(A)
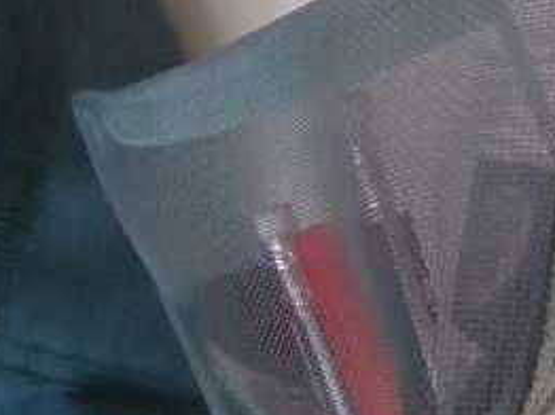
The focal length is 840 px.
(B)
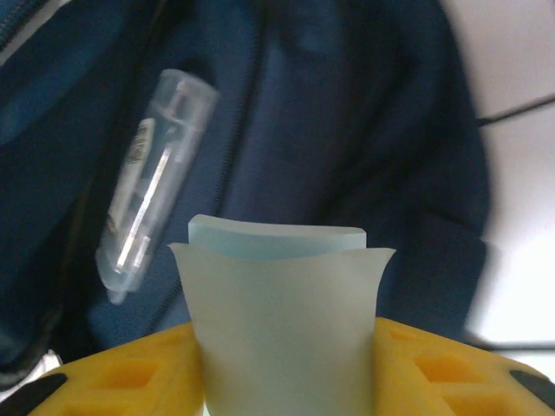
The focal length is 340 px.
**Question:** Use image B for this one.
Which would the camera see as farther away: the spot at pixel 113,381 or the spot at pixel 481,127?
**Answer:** the spot at pixel 481,127

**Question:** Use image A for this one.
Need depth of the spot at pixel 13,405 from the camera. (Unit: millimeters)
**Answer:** roughly 159 millimetres

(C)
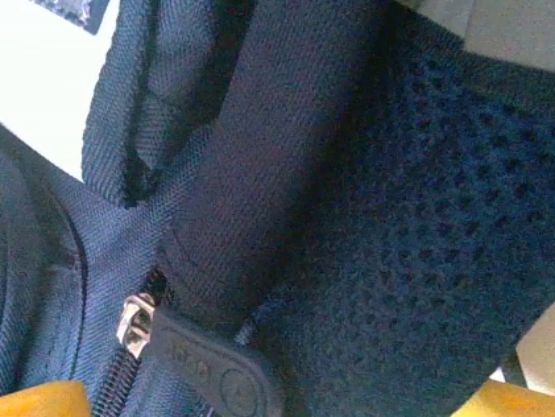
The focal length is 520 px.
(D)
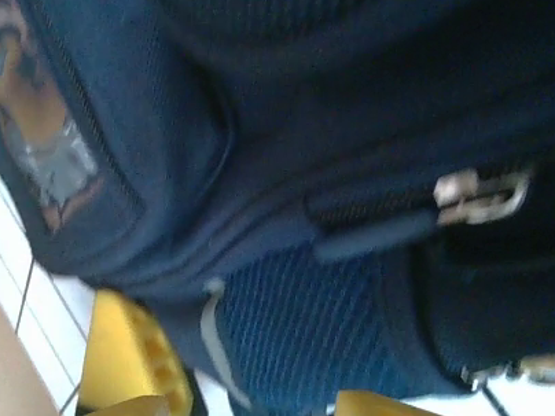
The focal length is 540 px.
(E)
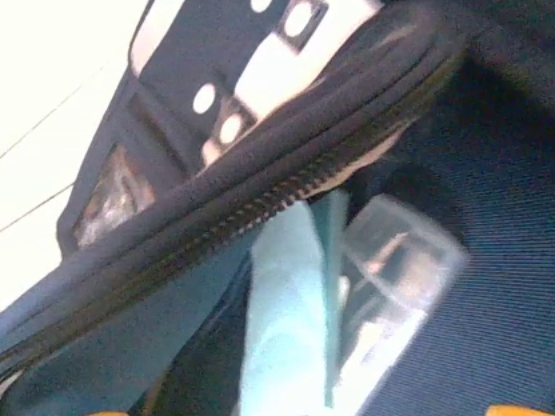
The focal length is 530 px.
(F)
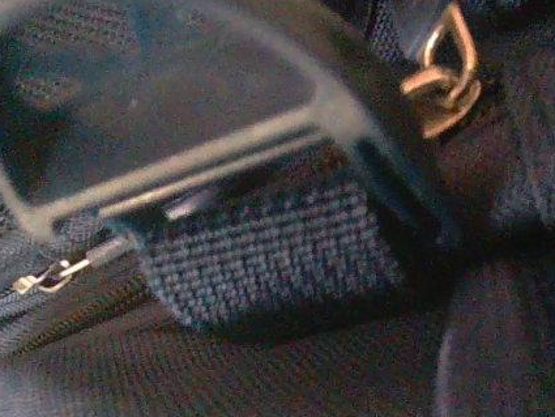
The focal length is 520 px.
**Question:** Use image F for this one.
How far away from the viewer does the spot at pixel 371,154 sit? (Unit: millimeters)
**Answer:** roughly 68 millimetres

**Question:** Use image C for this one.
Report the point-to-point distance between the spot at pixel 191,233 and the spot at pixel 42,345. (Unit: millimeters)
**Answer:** roughly 75 millimetres

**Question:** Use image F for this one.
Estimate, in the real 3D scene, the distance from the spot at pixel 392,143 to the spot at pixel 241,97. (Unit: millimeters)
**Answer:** roughly 21 millimetres

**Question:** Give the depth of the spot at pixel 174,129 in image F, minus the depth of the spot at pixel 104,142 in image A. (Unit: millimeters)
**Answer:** -84 millimetres

